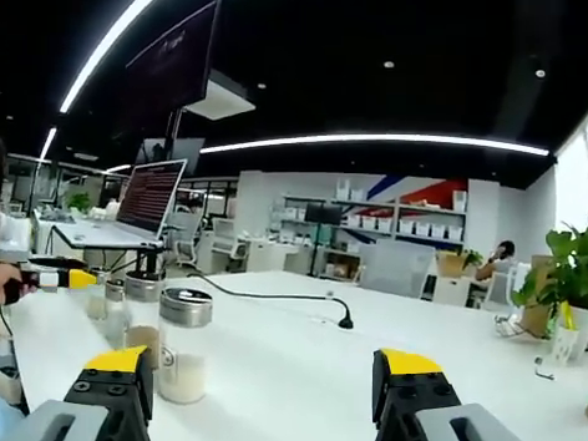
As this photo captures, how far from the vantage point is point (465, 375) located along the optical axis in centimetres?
32.6

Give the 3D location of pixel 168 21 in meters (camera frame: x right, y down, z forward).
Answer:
(-1.062, -1.850, 1.673)

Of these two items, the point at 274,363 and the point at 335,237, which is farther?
the point at 335,237

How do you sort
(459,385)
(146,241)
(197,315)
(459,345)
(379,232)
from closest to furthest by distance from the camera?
(197,315) < (459,385) < (459,345) < (146,241) < (379,232)

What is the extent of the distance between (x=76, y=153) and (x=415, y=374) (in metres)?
6.10

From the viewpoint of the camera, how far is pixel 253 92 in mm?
3085

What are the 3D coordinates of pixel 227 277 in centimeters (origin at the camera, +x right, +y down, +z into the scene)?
(-24.6, 21.1, 93.7)

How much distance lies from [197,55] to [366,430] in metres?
0.80

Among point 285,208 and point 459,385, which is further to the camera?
point 285,208

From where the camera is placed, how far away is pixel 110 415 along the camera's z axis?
0.04m

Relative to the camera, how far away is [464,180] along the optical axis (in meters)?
4.45

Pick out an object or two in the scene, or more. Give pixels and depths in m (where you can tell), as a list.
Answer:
- pale bottle (182, 344): 0.207 m
- black cable (279, 298)
- laptop (136, 203): 0.741 m

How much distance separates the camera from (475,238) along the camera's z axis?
13.306ft

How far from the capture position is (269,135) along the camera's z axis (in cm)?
442.5

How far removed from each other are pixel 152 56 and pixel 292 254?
3823 millimetres

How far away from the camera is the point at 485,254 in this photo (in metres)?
3.90

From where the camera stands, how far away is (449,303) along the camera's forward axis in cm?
230.7

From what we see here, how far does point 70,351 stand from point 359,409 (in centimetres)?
37.5
